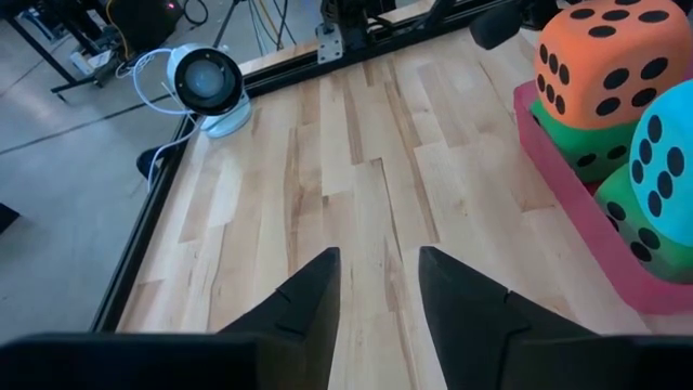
sideways and vertical correction to aim the gripper at the teal die at (663, 139)? [centimeters] Answer in a sentence.
Centering the claw on the teal die at (663, 139) means moving it 18 cm to the right and 2 cm up.
Which way is the green die at (665, 256) from the fingertips, left or right, and how far? [centimeters] Answer in a sentence.
For the fingers to line up with the green die at (665, 256), the hand should shift 20 cm to the right.
How far away from the fingertips is the orange-red die at (612, 59)? [centimeters] Answer in a sentence.
Distance from the claw tips to the orange-red die at (612, 59) is estimated at 24 cm.
Project the fingertip-to-green die at (665, 256) vector onto the approach axis: how long is it? [centimeters] Answer in a sentence.
To be level with the green die at (665, 256), the gripper must still advance 11 cm.
What is the depth gap between the gripper fingertips and the teal die at (663, 139), along the approach direction only? [centimeters] Answer in a sentence.
Only counting the approach direction, the teal die at (663, 139) is forward of the fingertip plane by 11 cm.
